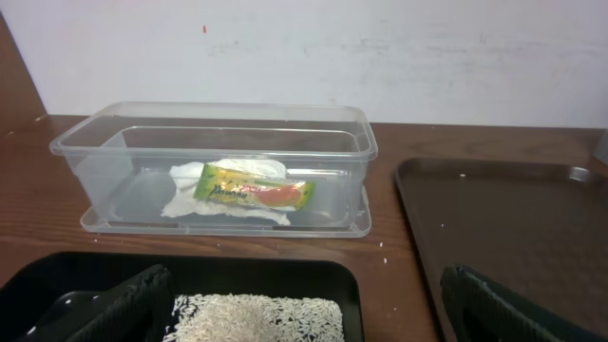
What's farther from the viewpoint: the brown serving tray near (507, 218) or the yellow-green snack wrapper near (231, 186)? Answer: The brown serving tray
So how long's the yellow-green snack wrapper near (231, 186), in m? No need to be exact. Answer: 0.11 m
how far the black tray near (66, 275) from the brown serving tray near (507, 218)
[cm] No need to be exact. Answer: 46 cm
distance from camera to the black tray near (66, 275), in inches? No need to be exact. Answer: 11 in
